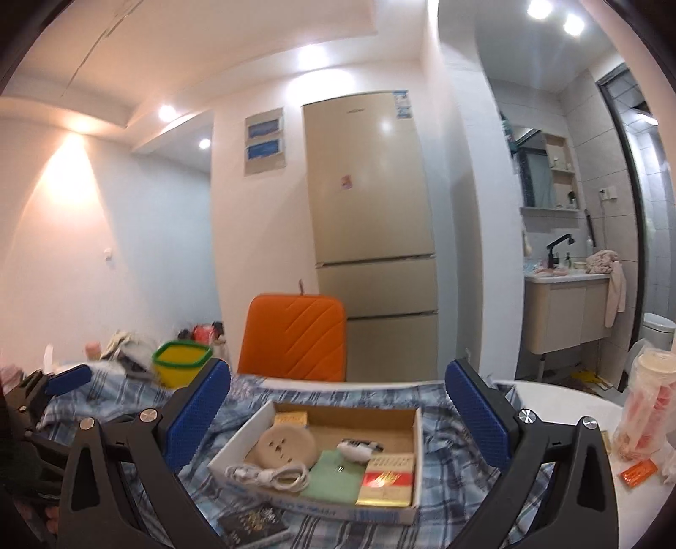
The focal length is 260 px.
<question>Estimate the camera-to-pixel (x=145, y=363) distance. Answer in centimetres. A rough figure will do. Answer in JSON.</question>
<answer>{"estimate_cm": 45}</answer>
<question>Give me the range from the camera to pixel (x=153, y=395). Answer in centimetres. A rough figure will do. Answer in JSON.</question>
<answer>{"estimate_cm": 32}</answer>
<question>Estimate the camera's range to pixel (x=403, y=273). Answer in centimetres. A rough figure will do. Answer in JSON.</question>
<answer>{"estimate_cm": 109}</answer>
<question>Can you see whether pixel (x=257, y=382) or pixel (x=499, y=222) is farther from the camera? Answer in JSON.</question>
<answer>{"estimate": "pixel (x=499, y=222)"}</answer>
